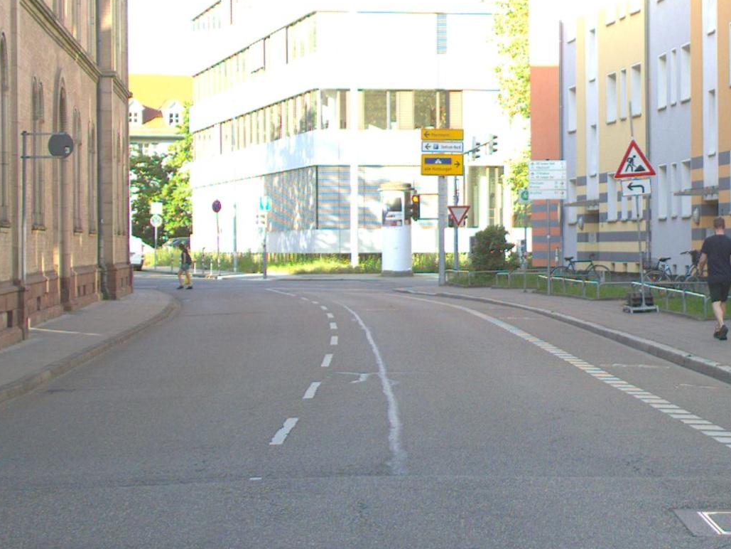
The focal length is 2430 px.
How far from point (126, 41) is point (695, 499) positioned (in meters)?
51.8

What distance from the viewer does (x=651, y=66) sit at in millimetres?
65576

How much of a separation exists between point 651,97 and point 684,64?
371cm

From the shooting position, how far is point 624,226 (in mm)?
69342

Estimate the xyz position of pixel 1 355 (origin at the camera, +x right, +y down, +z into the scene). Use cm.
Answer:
(-463, 102, 3128)

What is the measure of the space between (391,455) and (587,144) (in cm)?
5884

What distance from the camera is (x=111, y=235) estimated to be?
6043cm

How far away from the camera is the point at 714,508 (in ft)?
44.4

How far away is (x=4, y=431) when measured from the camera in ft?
68.9

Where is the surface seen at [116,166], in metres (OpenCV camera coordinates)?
(-6.43, -2.80, 63.52)

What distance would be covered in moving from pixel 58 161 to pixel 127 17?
19.1m

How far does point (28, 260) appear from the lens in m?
36.9

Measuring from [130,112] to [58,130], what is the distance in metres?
18.6

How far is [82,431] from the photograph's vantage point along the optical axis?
800 inches

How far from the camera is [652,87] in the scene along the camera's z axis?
215 ft

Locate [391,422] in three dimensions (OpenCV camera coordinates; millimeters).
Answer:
(214, 1213, 20219)

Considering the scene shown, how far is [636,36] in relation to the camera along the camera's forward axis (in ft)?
222
